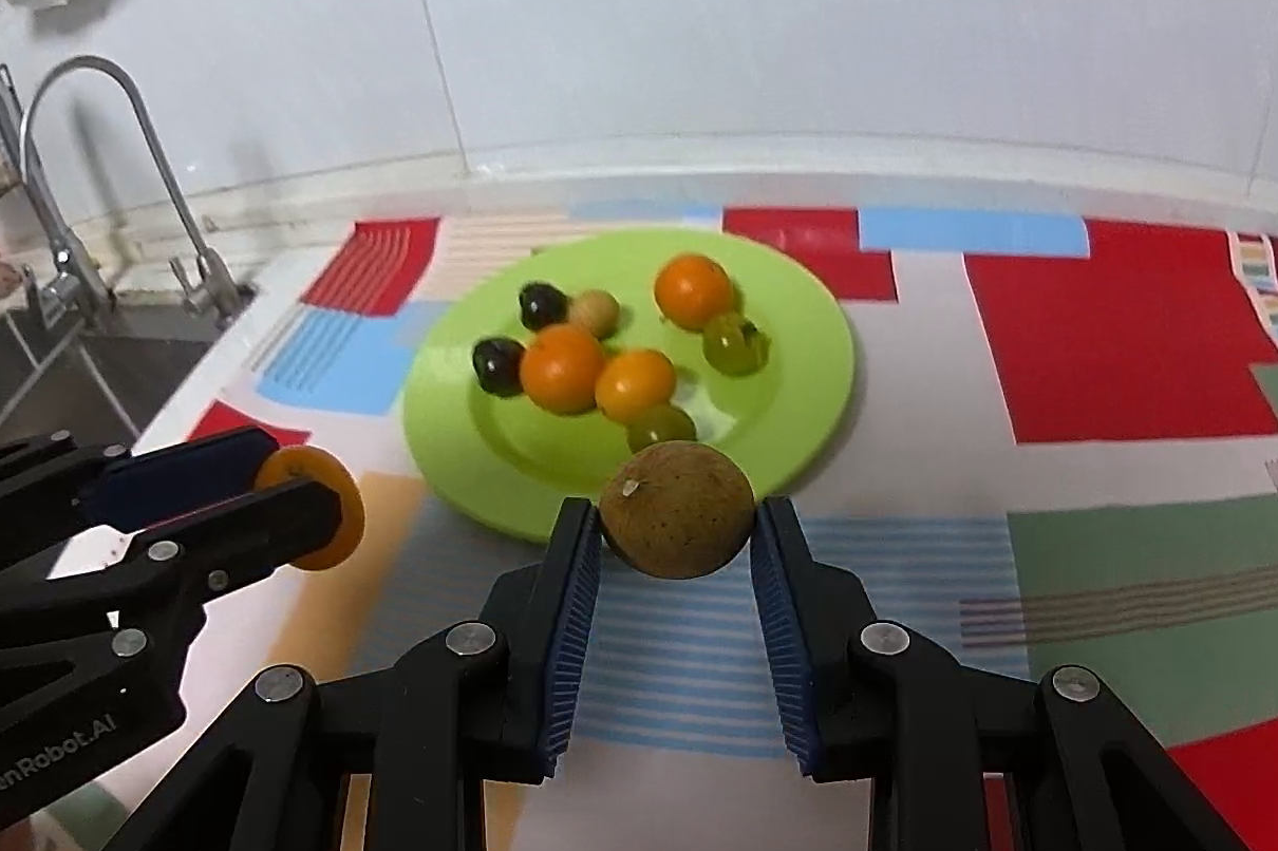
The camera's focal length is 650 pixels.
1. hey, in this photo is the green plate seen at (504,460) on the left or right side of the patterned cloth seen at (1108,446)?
left
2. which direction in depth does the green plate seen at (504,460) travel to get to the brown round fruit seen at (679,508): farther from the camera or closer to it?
closer
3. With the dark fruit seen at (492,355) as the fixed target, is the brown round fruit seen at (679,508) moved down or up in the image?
up
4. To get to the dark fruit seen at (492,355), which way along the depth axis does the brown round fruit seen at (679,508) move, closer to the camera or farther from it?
farther
